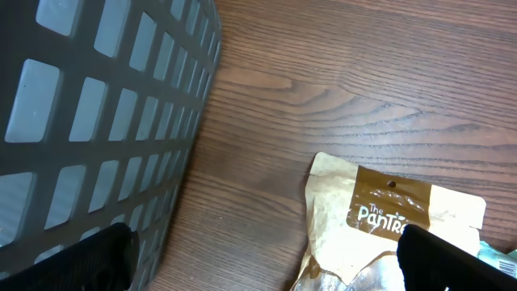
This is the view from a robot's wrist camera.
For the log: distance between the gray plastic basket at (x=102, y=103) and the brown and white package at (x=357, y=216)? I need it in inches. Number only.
8.6

